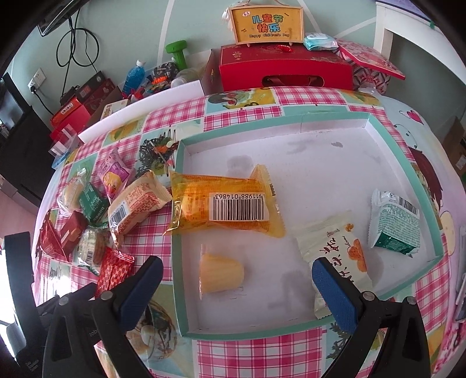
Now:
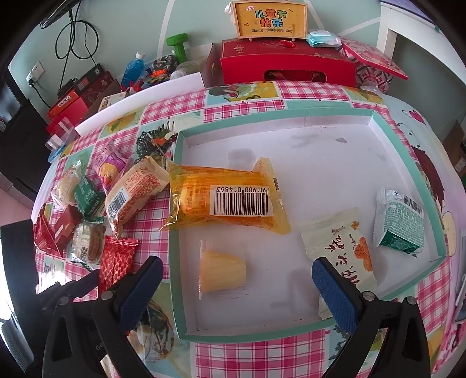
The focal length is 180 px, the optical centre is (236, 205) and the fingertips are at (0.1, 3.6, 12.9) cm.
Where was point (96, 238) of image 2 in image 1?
[101, 243]
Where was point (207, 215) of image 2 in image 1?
[207, 220]
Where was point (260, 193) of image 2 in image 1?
[256, 199]
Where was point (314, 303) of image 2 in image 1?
[309, 303]
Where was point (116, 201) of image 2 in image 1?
[117, 214]
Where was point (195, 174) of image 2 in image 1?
[195, 183]
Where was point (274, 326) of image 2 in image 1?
[271, 325]
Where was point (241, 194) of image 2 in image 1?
[238, 201]
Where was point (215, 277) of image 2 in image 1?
[215, 278]
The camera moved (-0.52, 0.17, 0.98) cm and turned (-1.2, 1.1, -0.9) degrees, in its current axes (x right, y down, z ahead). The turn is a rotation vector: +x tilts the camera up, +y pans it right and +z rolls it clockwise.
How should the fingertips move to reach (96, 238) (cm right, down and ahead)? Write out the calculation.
Match in image 1: (101, 243)
Lens distortion: too large to triangulate
Depth ≈ 18.7 cm
Right of the camera ≈ -19.0 cm
Down from the camera ≈ 4.6 cm
Offset = (right, down, depth) − fingertips = (-19.0, 4.6, 18.7) − (0.1, 3.6, 12.9) = (-19.1, 1.0, 5.8) cm
Is that point where the fingertips would close? no
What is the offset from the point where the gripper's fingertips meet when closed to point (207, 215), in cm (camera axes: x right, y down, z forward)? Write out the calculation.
Match in image 1: (207, 220)
Lens distortion: small
Without the rotation = (207, 220) rotated by (1.2, -1.1, 0.9) degrees = (203, 216)
Disparity in x = 203 − 207 = -4 px, too small to triangulate
Depth ≈ 13.5 cm
Right of the camera = (x − centre x) × depth / focal length = (207 − 236) × 13.5 / 180 = -2.2 cm
Down from the camera = (y − centre y) × depth / focal length = (215 − 205) × 13.5 / 180 = 0.8 cm
Offset = (right, down, depth) − fingertips = (-2.2, 0.8, 13.5) − (0.1, 3.6, 12.9) = (-2.3, -2.8, 0.6) cm
Is that point where the fingertips would close? no
